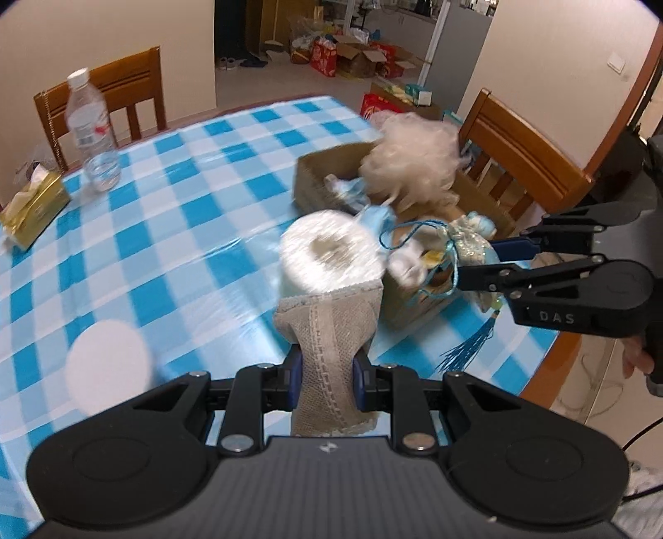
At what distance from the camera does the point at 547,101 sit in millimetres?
1121

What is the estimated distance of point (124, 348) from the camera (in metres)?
0.227

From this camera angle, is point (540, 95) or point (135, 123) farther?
point (540, 95)

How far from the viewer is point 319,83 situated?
249.6 centimetres

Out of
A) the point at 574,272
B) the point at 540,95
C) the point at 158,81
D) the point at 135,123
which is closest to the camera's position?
the point at 574,272

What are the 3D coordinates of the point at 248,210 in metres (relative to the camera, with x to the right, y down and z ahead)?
(-0.116, -0.098, 0.429)

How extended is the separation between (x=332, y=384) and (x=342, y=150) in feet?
1.222

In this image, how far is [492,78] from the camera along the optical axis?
1300mm

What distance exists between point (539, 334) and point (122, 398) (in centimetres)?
52.4

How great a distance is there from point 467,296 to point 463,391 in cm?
35.8

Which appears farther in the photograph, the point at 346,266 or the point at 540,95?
the point at 540,95

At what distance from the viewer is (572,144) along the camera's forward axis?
1.124m

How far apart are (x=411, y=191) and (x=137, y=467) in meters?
0.429

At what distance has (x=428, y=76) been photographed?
1.830m

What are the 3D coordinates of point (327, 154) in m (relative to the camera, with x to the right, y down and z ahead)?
(-0.002, -0.173, 0.410)

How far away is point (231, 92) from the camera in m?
2.192

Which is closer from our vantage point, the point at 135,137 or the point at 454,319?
the point at 454,319

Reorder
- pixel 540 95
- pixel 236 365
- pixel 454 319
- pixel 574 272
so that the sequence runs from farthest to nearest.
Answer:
pixel 540 95
pixel 454 319
pixel 236 365
pixel 574 272

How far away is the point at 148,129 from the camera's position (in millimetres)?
1643

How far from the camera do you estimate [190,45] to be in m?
1.374

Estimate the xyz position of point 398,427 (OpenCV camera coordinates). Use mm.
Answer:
(16, 35, 64)

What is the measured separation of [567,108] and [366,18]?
11.468 feet
